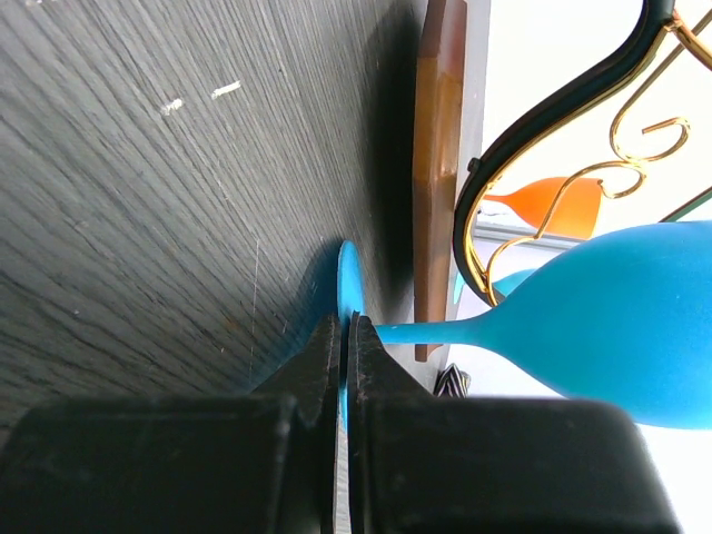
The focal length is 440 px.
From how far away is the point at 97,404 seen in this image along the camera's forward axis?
35 millimetres

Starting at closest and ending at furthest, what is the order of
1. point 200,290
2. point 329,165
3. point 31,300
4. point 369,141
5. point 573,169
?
point 31,300 < point 200,290 < point 329,165 < point 369,141 < point 573,169

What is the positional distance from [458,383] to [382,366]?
57.2 centimetres

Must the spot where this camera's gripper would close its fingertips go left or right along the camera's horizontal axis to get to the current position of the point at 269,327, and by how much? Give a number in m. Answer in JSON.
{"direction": "left", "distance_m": 0.022}

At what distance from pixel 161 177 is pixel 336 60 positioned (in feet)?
0.29

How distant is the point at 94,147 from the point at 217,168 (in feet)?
0.10

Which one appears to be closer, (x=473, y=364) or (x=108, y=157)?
(x=108, y=157)

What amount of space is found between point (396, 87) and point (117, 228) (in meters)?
0.18

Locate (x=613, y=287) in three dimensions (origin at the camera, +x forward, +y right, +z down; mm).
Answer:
(149, 90, 5)

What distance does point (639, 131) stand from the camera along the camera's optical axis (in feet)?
2.13

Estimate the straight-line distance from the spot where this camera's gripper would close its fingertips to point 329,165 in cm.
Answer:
5.6

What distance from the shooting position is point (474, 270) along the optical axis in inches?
10.37

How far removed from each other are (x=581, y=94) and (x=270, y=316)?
168mm

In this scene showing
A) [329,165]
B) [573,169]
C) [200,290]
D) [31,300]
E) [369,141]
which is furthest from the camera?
[573,169]

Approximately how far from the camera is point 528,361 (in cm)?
16.2

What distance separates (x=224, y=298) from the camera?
10.7cm

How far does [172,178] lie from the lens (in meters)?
0.08

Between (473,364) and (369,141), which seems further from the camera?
(473,364)

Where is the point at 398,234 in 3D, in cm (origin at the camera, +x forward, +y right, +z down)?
(27.6, 3.1, -2.4)

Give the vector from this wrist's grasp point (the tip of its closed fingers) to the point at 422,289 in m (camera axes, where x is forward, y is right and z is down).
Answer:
(0.070, 0.038, -0.009)

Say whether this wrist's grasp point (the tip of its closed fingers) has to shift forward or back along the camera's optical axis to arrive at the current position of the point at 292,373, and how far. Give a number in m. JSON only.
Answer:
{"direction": "back", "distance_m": 0.056}

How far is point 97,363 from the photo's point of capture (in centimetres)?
7.4

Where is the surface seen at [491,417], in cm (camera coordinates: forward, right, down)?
(3.4, 1.1, 1.1)

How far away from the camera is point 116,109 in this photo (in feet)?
0.23

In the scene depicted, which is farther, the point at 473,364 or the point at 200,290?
the point at 473,364

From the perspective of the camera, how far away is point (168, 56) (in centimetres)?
7.8
